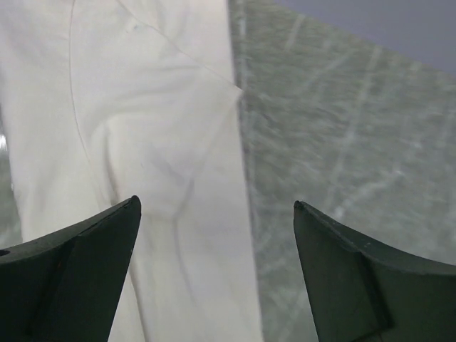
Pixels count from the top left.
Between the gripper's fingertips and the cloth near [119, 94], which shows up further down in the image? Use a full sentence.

The gripper's fingertips are further down in the image.

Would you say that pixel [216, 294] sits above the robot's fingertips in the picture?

No.

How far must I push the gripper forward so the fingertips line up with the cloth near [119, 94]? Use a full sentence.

Only counting the approach direction, the cloth near [119, 94] is forward of the fingertip plane by 6.4 in.

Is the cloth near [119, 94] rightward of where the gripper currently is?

No.

